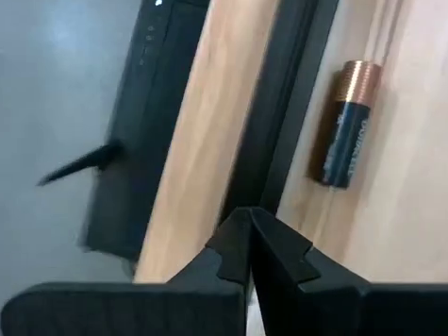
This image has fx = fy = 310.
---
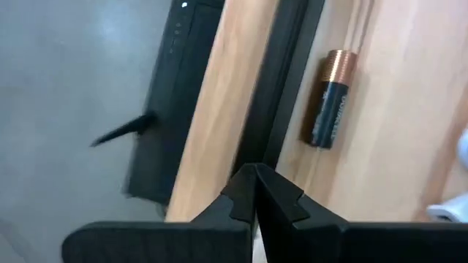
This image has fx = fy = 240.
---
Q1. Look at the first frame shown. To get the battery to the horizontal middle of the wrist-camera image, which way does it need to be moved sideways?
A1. Left

